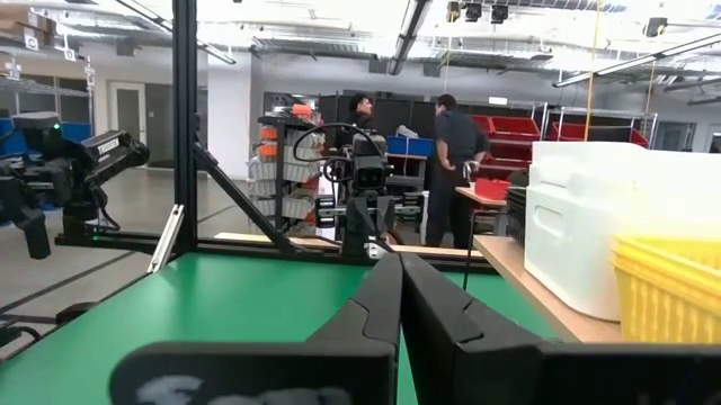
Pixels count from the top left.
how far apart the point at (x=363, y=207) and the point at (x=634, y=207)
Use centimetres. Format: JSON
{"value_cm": 40.5}
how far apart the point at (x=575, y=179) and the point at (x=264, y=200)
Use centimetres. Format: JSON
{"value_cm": 264.8}
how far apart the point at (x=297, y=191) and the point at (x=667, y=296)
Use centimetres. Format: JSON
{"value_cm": 275.0}
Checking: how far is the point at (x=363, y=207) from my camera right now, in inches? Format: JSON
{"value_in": 23.3}
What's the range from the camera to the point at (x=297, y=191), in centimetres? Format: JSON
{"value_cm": 284.7}
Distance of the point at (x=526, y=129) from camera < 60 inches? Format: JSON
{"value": false}
